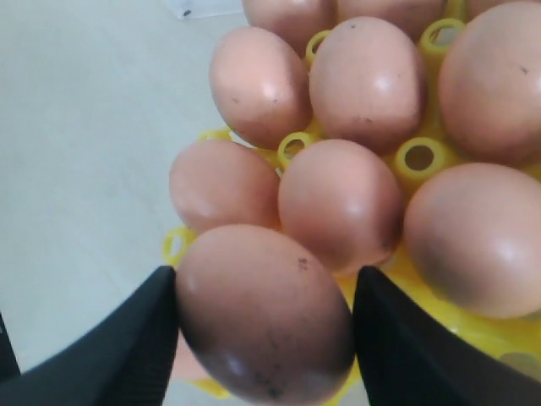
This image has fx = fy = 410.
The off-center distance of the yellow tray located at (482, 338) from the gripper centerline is 7 cm right.
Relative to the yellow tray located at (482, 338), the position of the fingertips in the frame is higher.
